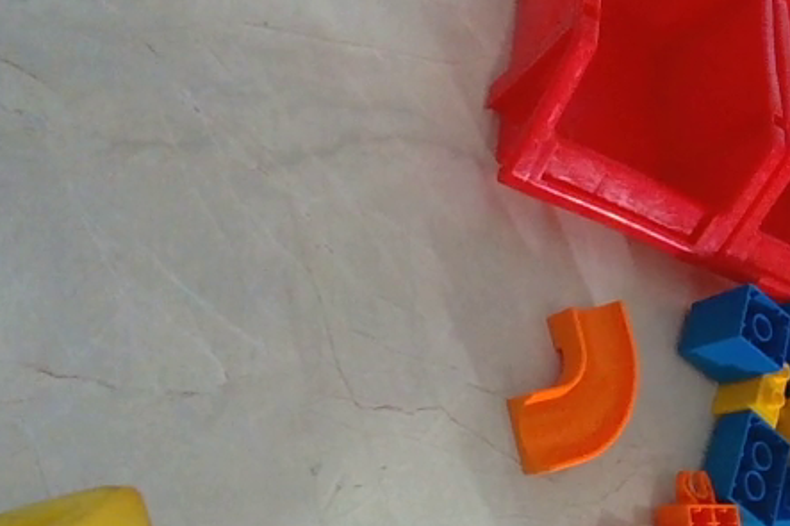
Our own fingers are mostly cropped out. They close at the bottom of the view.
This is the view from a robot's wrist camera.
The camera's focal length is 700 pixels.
Question: Lateral offset, tool tip to the blue brick at pixel (737, 332)?
Answer: right 112 millimeters

